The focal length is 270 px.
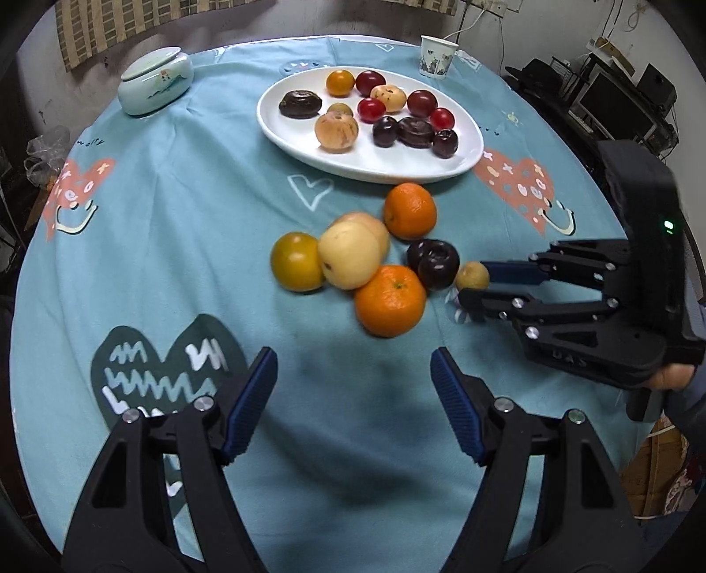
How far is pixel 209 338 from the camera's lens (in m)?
0.16

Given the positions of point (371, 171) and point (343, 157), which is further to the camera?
point (343, 157)

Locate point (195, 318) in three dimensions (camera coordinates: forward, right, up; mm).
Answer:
(164, -109, -27)

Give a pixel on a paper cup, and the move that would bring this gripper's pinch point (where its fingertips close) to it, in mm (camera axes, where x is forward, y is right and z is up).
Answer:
(437, 55), offset (216, 153, 440)

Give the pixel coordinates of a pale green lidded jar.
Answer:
[155,79]

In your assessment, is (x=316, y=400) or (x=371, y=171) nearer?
(x=316, y=400)

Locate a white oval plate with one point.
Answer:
(305, 145)

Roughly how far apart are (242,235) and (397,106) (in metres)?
0.24

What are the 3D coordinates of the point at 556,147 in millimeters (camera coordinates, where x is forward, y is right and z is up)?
(337, 360, 235)

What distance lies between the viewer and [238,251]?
0.19 m

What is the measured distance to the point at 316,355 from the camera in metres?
0.17

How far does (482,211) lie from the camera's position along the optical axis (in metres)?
0.24

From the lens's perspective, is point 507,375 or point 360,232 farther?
point 507,375

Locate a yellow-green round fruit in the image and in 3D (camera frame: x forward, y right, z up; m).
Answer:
(296, 262), at (0.164, -0.035, 0.011)

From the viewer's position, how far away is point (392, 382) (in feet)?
0.55

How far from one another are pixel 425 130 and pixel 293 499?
340mm

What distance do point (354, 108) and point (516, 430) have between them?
0.35 metres

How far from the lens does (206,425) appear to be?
0.07 m

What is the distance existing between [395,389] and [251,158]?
0.23 meters

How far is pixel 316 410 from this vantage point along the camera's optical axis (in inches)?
6.01

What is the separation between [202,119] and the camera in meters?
0.26
